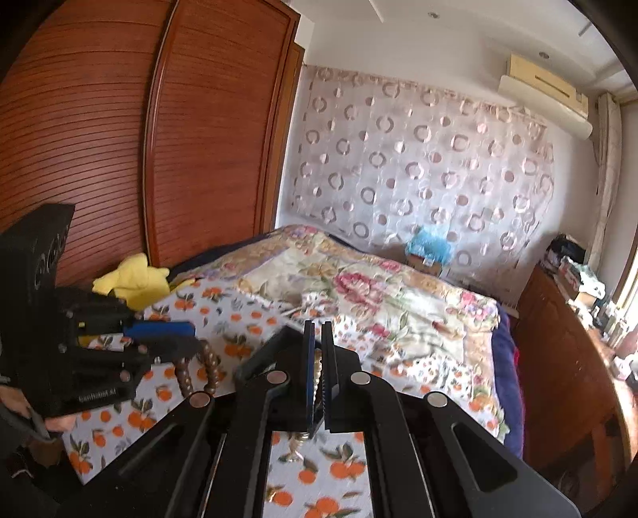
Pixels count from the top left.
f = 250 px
What distance is the spot at (463, 185) from the camera at, in millimetres? A rough figure will do. 1606 millimeters.
State how much farther from the camera the spot at (272, 120) is than the spot at (208, 305). Give it in millimetres. A rough figure will do. 678 millimeters.
Which sits further from the lens, the spot at (151, 416) or the spot at (283, 267)? The spot at (283, 267).
